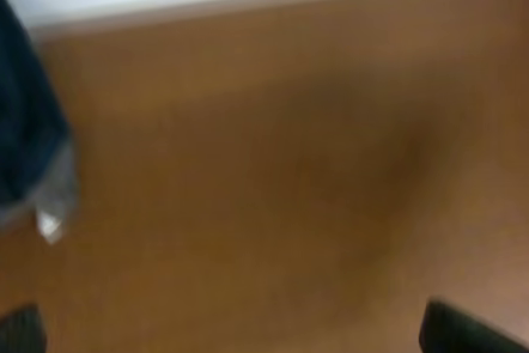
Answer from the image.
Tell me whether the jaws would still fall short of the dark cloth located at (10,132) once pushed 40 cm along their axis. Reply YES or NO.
NO
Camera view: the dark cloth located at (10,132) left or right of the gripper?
left
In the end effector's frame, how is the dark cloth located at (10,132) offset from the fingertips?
19.8 cm to the left; 3.5 cm down; 25.4 cm forward
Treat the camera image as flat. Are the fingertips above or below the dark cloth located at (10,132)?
below
